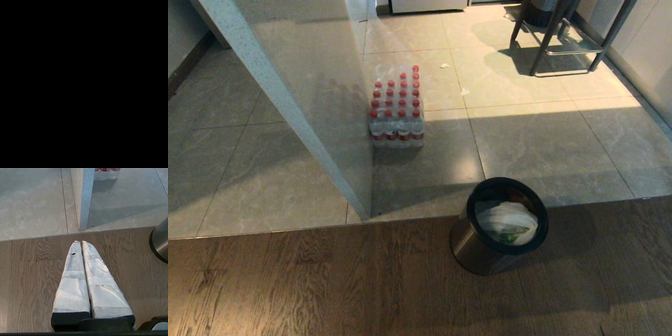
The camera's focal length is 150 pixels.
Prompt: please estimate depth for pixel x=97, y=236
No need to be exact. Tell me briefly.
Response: Somewhere near 0.82 meters.

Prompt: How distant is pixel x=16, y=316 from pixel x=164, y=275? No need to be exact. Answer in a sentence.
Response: I'd say 0.70 meters.

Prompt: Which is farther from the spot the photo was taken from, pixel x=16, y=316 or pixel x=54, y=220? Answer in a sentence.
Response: The more distant is pixel x=54, y=220.

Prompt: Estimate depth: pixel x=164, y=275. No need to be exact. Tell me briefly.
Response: Approximately 0.76 meters.

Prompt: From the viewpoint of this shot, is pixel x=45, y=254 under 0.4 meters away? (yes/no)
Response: no

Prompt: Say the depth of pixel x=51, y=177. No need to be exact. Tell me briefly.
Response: Close to 0.98 meters.

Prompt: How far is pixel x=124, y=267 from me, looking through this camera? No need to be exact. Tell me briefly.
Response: Depth: 0.76 meters.

